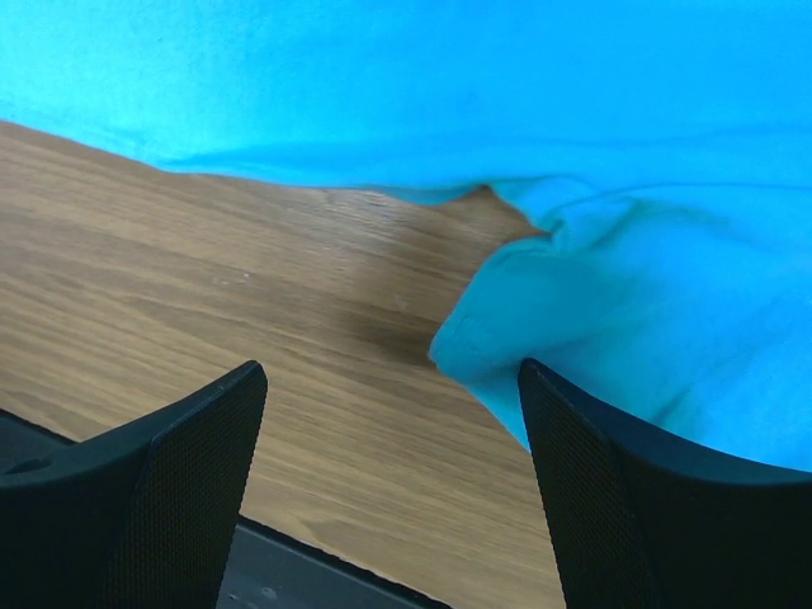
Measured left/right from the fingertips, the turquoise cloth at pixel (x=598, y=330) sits 2.3 inches right.
